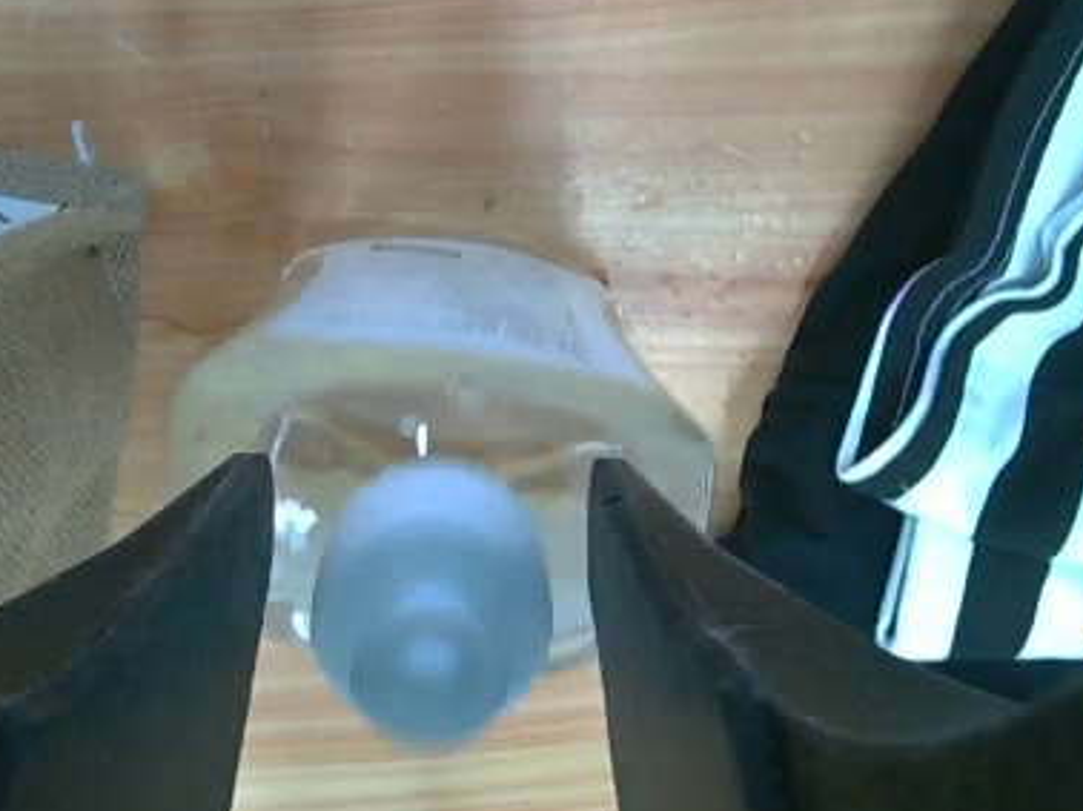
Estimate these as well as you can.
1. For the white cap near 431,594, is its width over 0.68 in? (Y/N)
Y
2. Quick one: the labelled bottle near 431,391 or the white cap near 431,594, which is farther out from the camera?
That would be the labelled bottle.
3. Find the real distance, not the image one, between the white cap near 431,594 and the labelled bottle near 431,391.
~4.8 cm
